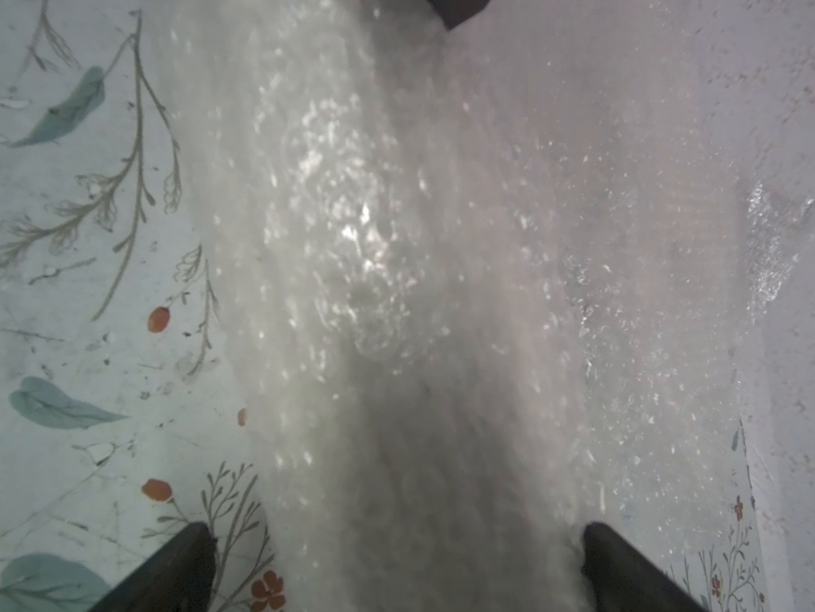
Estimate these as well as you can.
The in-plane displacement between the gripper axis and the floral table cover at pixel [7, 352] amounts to 11 cm to the left and 4 cm up.
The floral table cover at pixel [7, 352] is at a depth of 10 cm.
